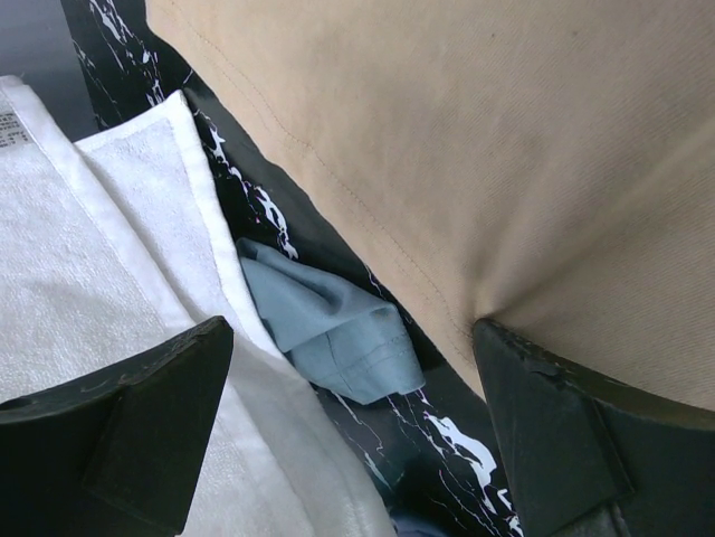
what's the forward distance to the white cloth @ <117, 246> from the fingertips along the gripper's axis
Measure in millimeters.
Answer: Close to 92mm.
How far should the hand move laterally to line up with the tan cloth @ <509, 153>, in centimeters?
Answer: 3.9cm to the right.
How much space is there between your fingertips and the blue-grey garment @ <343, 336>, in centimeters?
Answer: The blue-grey garment @ <343, 336> is 6.7cm away.
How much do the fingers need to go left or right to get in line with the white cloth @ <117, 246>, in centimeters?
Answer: 14.0cm to the left, approximately.
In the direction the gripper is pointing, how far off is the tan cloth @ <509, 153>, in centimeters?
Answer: Something like 1.0cm.
